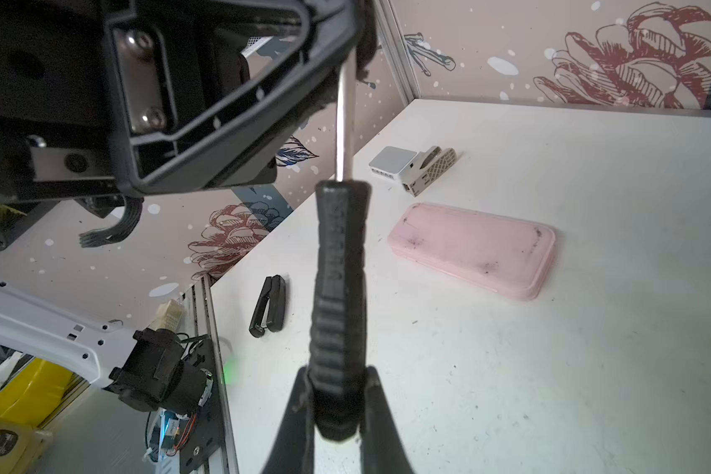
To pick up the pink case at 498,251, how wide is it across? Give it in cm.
The pink case at 498,251: about 9.3 centimetres.
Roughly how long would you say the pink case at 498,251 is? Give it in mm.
197 millimetres.
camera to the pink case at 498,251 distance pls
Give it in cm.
33.6 centimetres from the camera.
